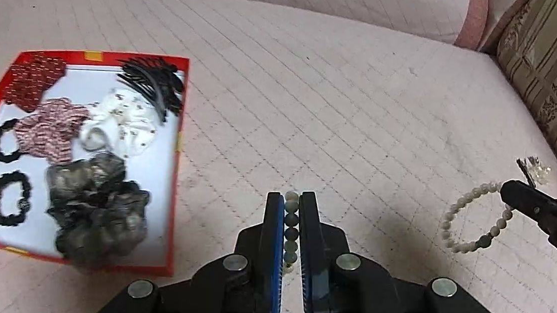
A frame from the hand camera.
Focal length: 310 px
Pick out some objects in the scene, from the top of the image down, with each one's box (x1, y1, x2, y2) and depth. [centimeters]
1. white scrunchie: [79, 88, 157, 158]; 27.3 cm
2. pink patterned scrunchie: [14, 98, 89, 164]; 22.7 cm

